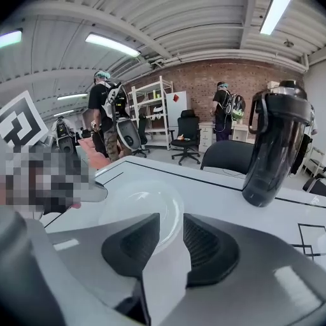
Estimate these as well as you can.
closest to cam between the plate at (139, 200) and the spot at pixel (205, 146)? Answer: the plate at (139, 200)
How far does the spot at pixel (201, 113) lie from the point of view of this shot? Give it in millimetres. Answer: 2350 millimetres
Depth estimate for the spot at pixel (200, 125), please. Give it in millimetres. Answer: 2076 millimetres
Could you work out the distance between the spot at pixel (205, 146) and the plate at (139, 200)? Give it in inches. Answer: 93.1 inches
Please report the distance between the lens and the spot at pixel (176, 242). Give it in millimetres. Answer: 112 millimetres
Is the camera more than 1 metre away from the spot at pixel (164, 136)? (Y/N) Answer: Y
